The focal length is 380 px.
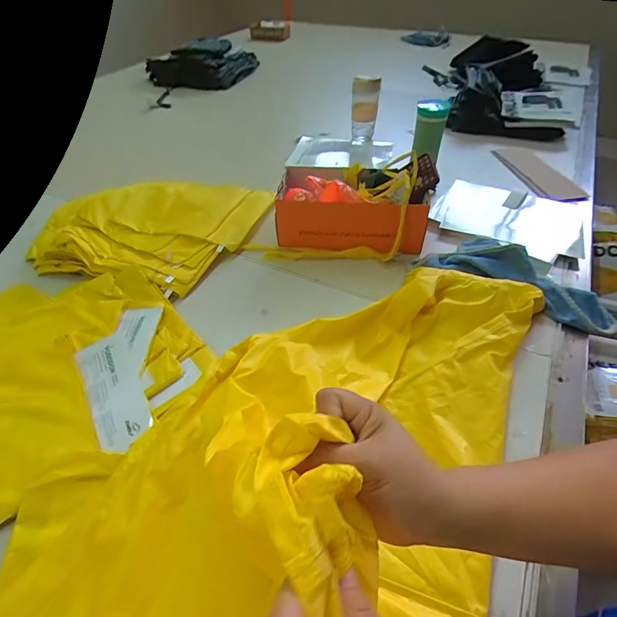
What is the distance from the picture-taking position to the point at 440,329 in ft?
2.095

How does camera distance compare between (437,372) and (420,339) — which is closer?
(437,372)

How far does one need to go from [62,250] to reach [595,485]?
2.922ft

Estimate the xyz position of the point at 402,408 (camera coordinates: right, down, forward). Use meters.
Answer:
(0.130, 0.139, 0.531)

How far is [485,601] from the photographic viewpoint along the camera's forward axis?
366mm

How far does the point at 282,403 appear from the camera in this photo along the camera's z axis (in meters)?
0.515

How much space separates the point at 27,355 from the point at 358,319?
542 millimetres

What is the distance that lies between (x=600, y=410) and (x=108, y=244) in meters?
1.385

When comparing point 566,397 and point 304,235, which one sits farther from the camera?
point 304,235

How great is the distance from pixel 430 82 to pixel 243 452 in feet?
6.198

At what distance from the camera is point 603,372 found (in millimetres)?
1219

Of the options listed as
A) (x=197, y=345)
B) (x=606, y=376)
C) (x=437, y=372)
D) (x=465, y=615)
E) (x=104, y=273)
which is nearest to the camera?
(x=465, y=615)

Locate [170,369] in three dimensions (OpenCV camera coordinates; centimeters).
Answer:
(-20.9, 9.2, 58.0)

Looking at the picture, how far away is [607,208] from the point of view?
5.582 ft

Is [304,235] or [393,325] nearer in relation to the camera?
[393,325]

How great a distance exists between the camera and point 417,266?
73.4 centimetres

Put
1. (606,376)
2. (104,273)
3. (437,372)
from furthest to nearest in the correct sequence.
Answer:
(606,376) → (104,273) → (437,372)

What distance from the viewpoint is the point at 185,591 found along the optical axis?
0.391 meters

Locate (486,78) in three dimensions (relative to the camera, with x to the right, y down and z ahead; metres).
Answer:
(0.628, -0.811, 1.348)

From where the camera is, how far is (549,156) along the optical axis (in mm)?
1279

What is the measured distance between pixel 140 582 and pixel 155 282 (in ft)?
1.567

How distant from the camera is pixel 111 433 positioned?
511 millimetres

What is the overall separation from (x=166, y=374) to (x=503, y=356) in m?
0.505
